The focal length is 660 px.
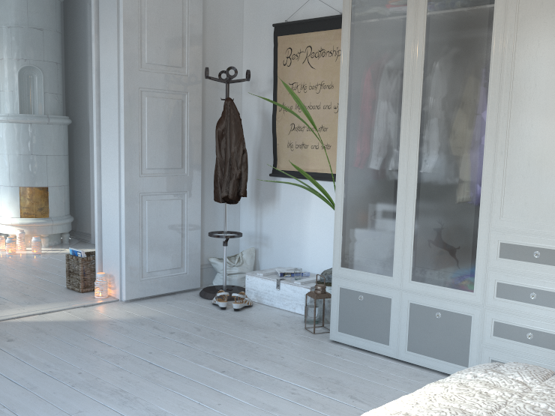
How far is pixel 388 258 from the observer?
20.3 ft

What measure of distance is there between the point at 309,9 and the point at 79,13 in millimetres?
3415

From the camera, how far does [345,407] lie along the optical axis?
289cm

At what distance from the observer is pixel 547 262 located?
2.93 metres

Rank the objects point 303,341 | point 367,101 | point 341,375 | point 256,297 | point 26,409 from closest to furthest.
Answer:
1. point 26,409
2. point 341,375
3. point 303,341
4. point 256,297
5. point 367,101

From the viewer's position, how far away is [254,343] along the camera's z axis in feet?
12.4

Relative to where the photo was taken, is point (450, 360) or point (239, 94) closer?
point (450, 360)

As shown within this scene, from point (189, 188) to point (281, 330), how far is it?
144 cm

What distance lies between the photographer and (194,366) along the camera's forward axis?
11.1 ft

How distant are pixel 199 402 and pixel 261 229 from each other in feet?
8.21

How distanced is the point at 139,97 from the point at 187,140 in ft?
1.65

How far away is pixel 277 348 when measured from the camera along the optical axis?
3705 millimetres

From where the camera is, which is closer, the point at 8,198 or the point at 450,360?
the point at 450,360

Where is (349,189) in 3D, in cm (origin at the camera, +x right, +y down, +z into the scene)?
(68, -18, 629)

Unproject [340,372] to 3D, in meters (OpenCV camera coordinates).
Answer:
(0.32, 0.84, 3.34)

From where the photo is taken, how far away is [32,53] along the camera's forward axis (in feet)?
22.0

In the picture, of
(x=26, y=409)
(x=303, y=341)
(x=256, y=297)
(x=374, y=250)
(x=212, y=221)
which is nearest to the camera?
(x=26, y=409)

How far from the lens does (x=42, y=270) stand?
576 cm

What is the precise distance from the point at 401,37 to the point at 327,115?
7.74 ft

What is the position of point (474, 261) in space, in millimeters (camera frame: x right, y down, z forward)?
(1751, 473, 5850)

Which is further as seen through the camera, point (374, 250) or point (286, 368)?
point (374, 250)

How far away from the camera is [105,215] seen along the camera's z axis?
4798 mm

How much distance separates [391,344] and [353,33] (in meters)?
4.07
